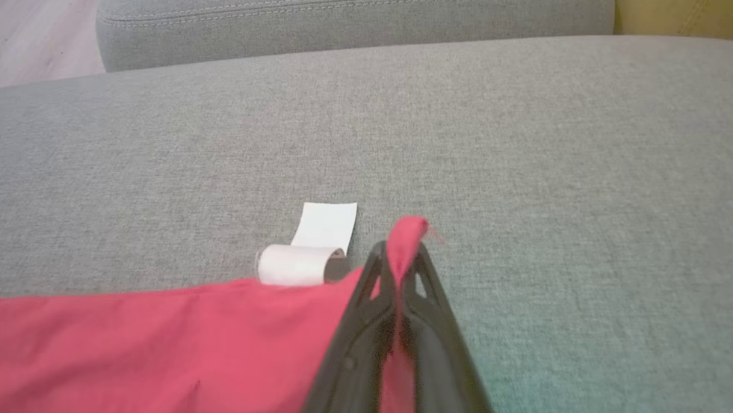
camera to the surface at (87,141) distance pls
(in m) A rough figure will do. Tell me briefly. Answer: The camera sees the surface at (87,141) at a depth of 0.22 m.
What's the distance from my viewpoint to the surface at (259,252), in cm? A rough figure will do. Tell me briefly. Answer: The distance between the lens and the surface at (259,252) is 16 cm.
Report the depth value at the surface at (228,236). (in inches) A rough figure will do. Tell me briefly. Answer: The surface at (228,236) is at a depth of 7 in.
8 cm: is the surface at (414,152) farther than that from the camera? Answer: Yep
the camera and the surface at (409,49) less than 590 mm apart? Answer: Yep
